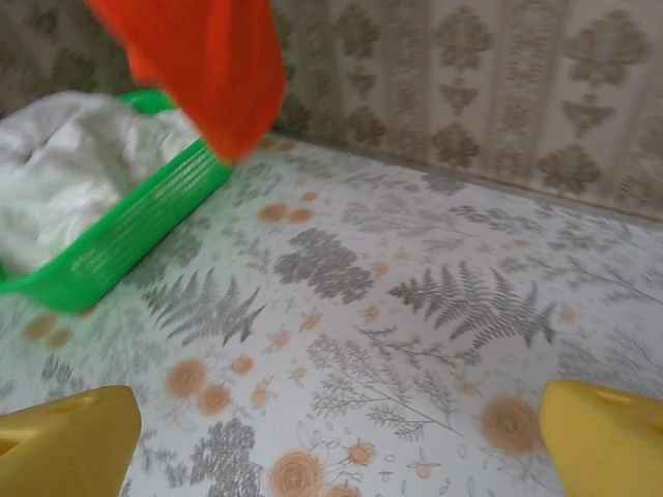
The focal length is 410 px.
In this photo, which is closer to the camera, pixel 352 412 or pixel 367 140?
pixel 352 412

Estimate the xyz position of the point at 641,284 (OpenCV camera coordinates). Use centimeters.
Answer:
(29.2, 3.4, 38.0)

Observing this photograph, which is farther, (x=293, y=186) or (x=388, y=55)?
(x=293, y=186)

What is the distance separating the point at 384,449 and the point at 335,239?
24.3 centimetres

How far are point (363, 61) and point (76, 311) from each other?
471mm

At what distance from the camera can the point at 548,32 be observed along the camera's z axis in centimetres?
39.5

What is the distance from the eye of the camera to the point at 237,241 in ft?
1.681

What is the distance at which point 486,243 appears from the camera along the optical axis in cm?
44.5

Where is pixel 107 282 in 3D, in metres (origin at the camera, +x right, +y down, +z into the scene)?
(-0.266, 0.040, 0.470)

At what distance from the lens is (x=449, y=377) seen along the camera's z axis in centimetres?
34.7

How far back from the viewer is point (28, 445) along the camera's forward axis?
6.5cm

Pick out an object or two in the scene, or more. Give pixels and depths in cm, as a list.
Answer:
- white t-shirt (73,167): 46.7 cm

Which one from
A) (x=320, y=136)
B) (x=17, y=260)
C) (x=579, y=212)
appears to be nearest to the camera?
(x=579, y=212)

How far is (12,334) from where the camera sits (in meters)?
0.462

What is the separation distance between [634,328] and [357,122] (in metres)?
0.437

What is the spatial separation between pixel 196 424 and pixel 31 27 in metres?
0.573

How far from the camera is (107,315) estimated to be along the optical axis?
0.459m

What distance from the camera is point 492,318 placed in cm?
38.0
